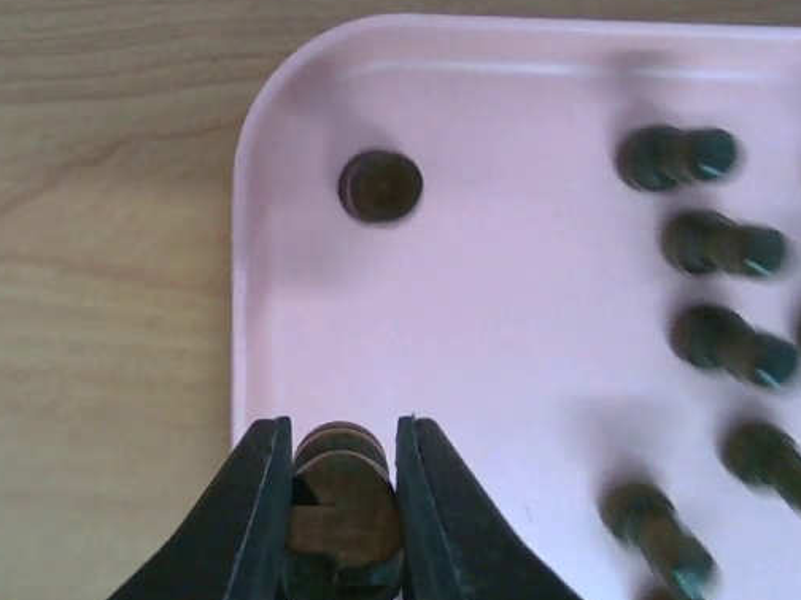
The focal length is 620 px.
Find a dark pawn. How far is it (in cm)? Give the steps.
Location: (660, 157)
Edges: (677, 129), (677, 186)
Apparent size = 186 − 129 = 57 px
True size ≈ 1.1 cm
Depth = focal length × true size ÷ apparent size = 620 × 1.1 ÷ 57 = 12.0 cm
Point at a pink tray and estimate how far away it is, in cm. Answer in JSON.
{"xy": [504, 316], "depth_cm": 14.3}
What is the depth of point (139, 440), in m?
0.146
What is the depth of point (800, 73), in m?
0.138
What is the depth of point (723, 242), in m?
0.123
